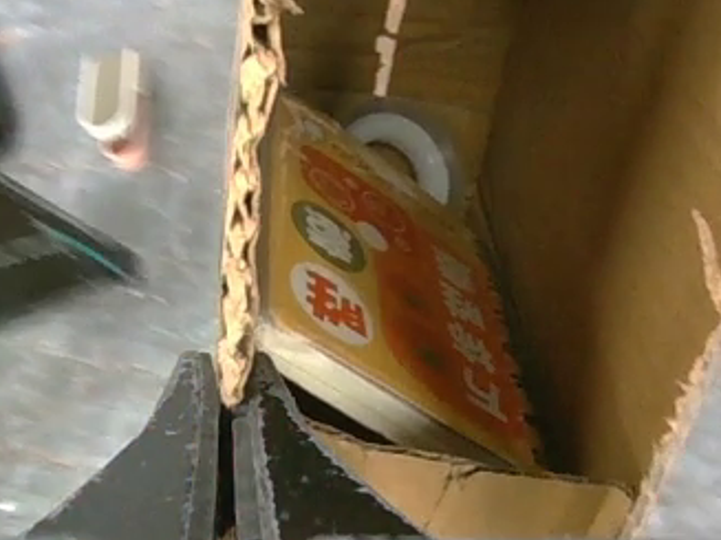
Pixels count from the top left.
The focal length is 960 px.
The distance from the camera to the spot at <140, 292> is 0.52 meters.
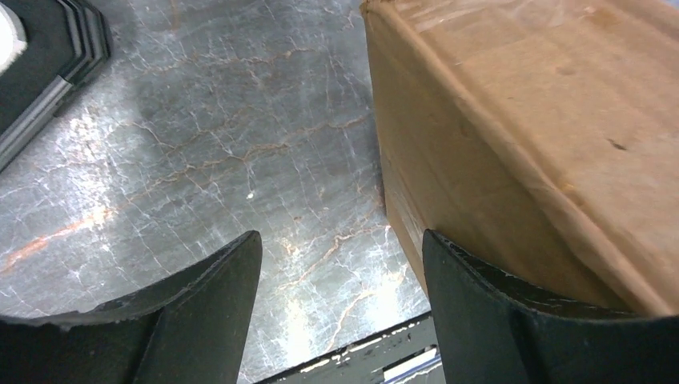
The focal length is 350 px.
The distance from the camera to the spot at <307, 24> is 0.22 meters.
